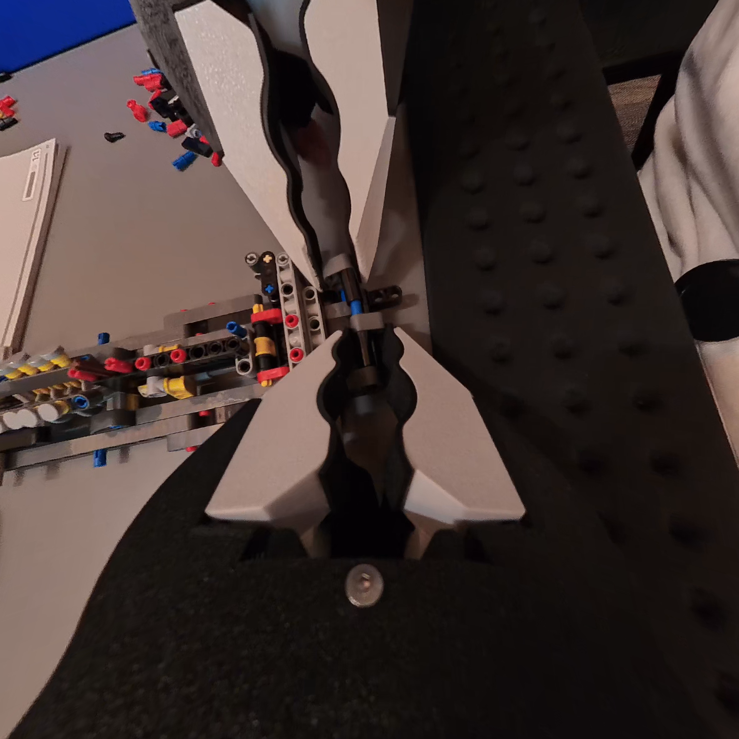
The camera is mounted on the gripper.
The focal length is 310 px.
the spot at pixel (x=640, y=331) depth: 0.12 metres
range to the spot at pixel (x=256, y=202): 0.13 metres
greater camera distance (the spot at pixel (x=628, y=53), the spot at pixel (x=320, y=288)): The spot at pixel (x=628, y=53)
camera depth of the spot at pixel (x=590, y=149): 0.15 metres
